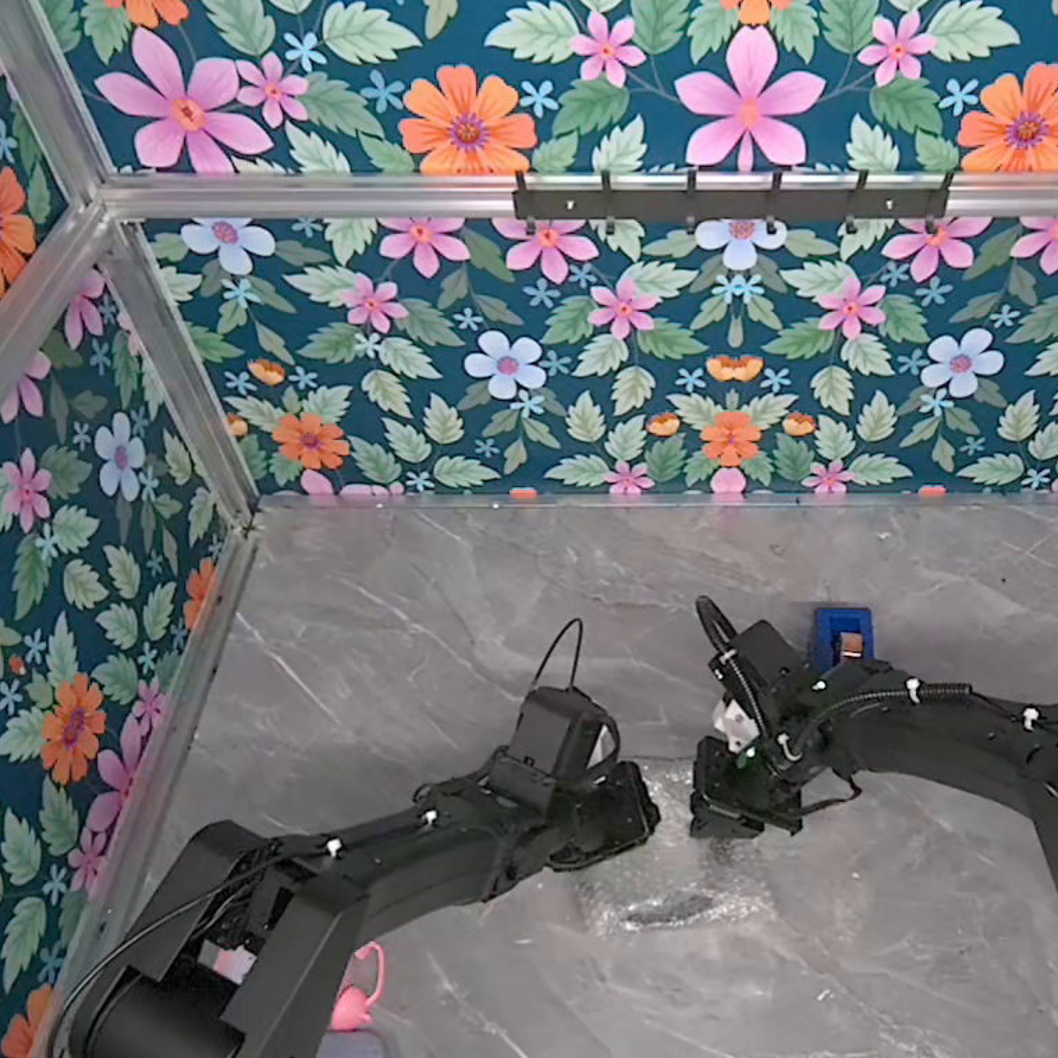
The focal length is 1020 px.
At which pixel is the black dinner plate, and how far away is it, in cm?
(681, 908), 88.6 cm
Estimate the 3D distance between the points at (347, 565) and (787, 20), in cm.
72.7
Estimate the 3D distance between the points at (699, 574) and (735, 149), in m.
0.449
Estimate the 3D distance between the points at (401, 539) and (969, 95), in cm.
75.8
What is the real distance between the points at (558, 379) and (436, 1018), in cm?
65.8
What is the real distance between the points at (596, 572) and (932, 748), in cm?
58.7
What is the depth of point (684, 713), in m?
1.036
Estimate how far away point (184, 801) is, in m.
0.984
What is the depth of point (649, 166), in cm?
94.9
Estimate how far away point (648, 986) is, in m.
0.866
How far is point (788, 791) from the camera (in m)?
0.842
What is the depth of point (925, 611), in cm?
112.4
